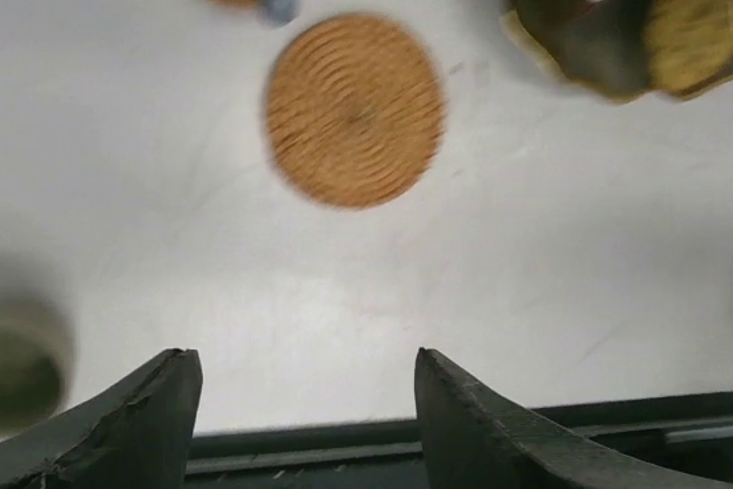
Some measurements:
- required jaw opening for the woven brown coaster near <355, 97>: 0.10 m.
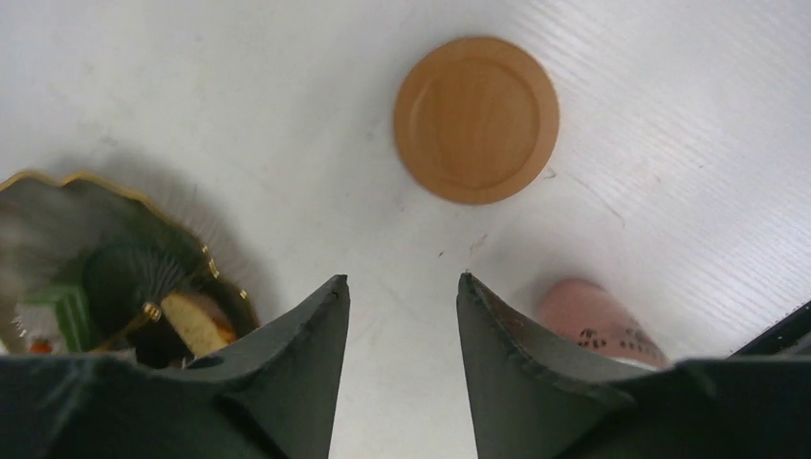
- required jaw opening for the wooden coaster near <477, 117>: 0.09 m.
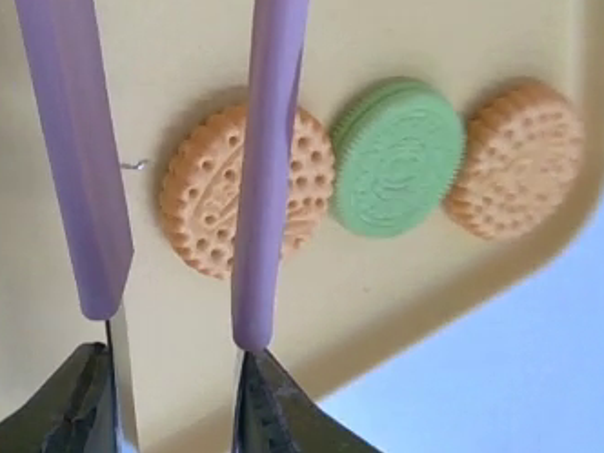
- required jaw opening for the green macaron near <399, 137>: 0.04 m.
